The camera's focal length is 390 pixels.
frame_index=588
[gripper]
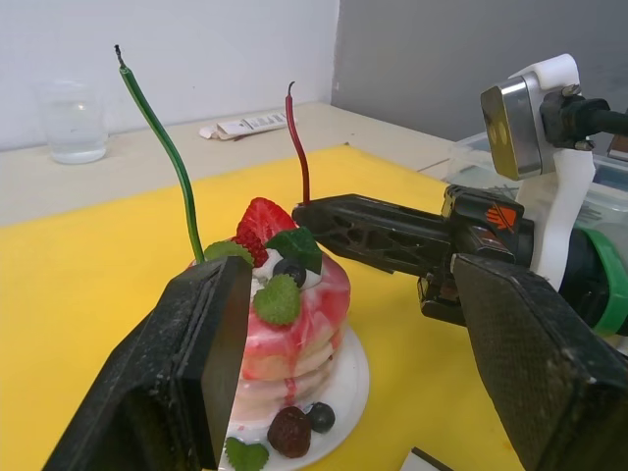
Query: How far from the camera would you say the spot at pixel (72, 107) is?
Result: 466 millimetres
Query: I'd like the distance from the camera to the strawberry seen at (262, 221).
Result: 180 millimetres
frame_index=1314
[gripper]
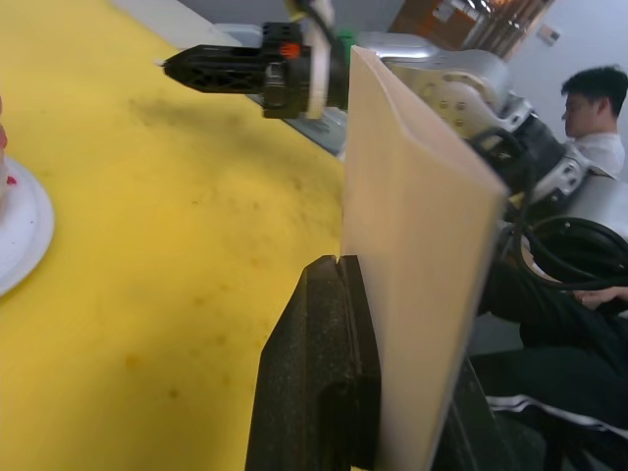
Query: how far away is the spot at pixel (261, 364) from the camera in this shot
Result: 64 millimetres
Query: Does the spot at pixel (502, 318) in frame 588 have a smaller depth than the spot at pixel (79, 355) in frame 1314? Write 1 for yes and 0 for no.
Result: 1
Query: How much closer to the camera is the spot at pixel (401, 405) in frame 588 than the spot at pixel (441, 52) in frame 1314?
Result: 74 millimetres
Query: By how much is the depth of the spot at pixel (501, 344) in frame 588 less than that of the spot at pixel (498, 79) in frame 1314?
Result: 179 millimetres
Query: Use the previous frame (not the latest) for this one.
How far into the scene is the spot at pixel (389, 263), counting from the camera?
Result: 182 millimetres
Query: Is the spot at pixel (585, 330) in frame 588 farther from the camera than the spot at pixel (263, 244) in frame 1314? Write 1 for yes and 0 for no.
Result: 0
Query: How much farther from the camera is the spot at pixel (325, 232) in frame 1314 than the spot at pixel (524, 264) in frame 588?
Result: 155 millimetres
